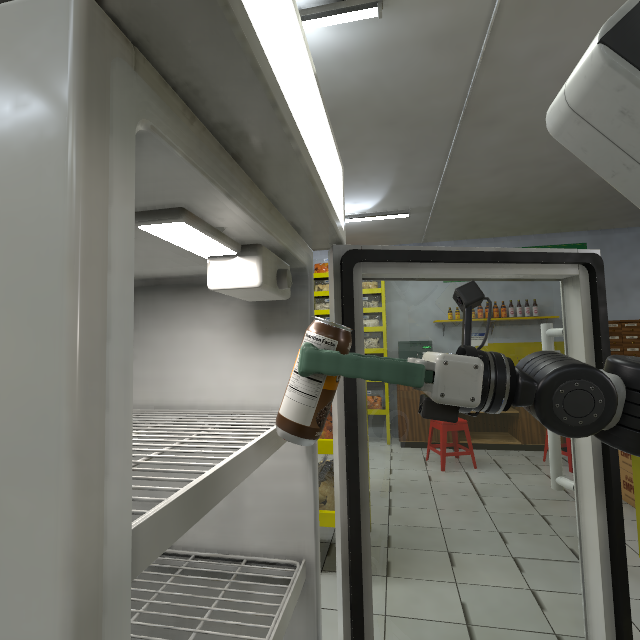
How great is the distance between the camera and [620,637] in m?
0.657

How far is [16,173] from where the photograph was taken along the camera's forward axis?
177mm

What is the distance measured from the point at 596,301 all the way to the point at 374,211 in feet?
10.700

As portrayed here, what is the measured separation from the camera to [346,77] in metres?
1.881

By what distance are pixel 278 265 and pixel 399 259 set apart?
217 mm

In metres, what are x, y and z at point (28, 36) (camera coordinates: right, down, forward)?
(-0.140, -0.136, 0.180)

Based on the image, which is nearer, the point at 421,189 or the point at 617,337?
the point at 421,189

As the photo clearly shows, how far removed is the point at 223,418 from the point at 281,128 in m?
0.428

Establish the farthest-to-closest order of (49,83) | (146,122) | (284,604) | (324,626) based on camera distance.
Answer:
(324,626) → (284,604) → (146,122) → (49,83)

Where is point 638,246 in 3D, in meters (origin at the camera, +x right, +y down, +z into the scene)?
(3.809, -0.879, 4.504)

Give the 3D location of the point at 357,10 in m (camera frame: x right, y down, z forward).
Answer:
(0.147, -1.210, 1.473)

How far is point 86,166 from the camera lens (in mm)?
176

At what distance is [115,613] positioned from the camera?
7.17 inches

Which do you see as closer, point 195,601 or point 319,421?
point 319,421

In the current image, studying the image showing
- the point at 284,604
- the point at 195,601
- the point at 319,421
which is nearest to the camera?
the point at 319,421

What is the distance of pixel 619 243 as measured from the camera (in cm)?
454.5

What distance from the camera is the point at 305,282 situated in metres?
0.640

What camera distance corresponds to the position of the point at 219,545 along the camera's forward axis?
640mm

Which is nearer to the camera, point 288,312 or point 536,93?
point 288,312

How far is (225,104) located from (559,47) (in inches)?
84.88

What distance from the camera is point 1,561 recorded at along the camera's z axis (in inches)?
6.49

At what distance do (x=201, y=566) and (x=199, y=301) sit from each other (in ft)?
1.475

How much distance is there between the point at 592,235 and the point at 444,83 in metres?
3.793
